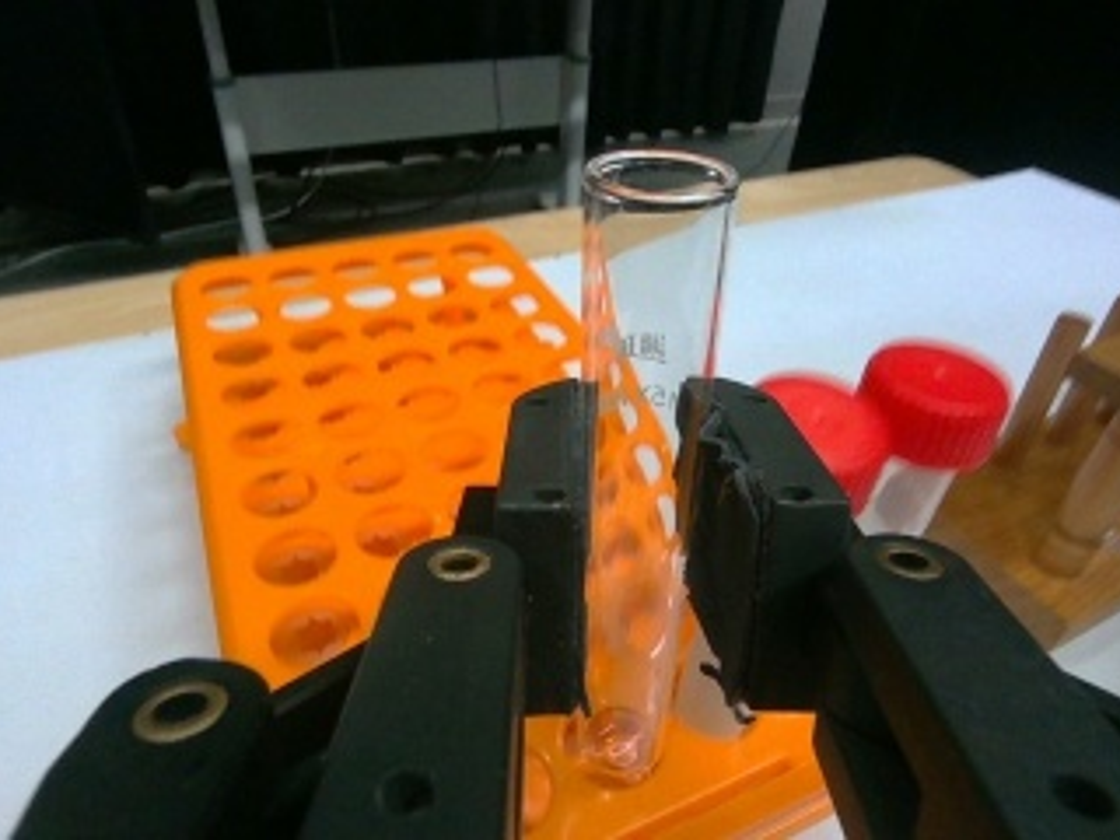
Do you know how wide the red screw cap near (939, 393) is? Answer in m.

0.020 m.

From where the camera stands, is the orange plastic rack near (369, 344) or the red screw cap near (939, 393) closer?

The red screw cap.

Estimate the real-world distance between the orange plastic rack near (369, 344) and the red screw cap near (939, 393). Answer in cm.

17.7 cm.

